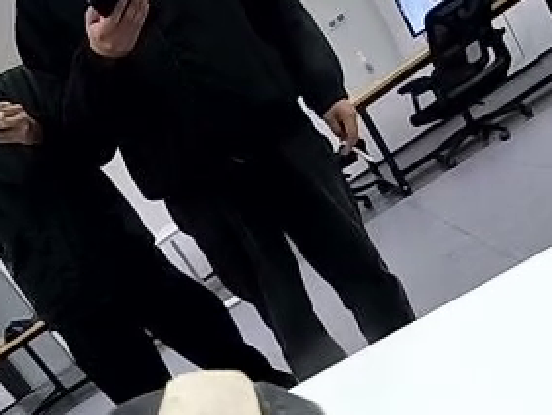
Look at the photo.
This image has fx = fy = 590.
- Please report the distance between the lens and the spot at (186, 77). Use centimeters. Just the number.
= 111.5
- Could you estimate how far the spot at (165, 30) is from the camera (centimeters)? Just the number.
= 111.0
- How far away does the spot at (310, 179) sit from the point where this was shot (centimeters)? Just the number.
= 118.8
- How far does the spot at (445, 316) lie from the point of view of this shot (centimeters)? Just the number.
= 41.0
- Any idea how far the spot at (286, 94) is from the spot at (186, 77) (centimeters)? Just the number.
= 18.8
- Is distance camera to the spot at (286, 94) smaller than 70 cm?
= Nope.
